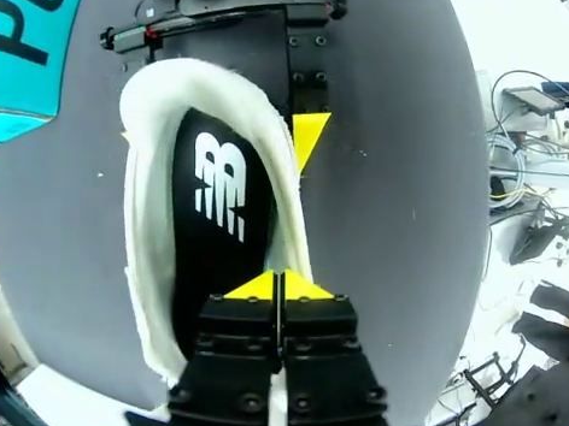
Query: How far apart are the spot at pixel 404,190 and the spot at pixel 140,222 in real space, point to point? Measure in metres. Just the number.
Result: 0.179
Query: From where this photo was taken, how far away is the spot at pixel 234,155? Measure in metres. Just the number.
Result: 0.129
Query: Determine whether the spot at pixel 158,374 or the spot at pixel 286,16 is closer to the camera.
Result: spot at pixel 286,16
